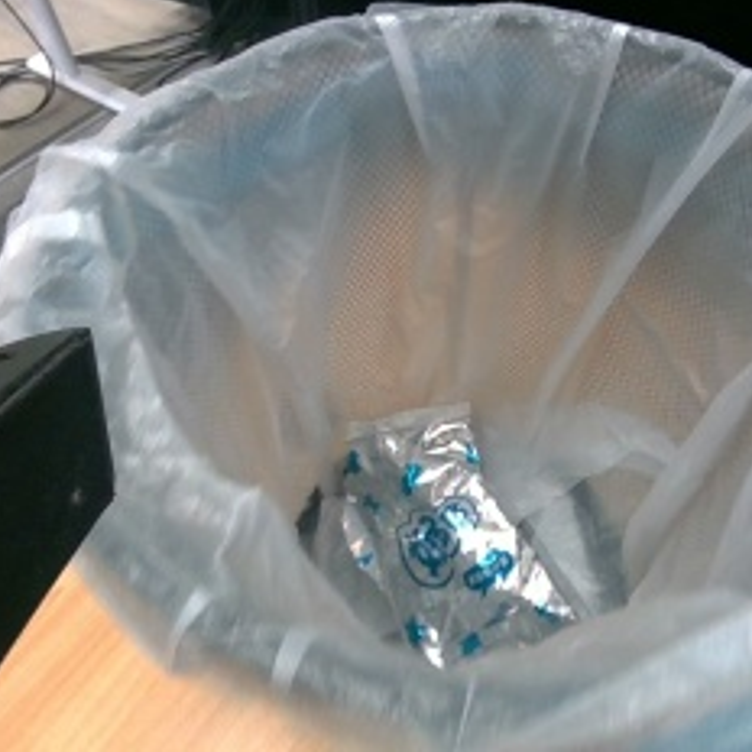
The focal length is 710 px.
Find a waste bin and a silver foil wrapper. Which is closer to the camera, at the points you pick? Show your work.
Waste bin: at (497, 209), depth ≈ 29.9 cm
Silver foil wrapper: at (445, 552), depth ≈ 38.6 cm
Compare the depths: 29.9 < 38.6
Closer to the camera: waste bin
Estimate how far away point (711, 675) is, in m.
0.114
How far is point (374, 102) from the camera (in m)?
0.263
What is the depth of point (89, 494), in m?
0.089
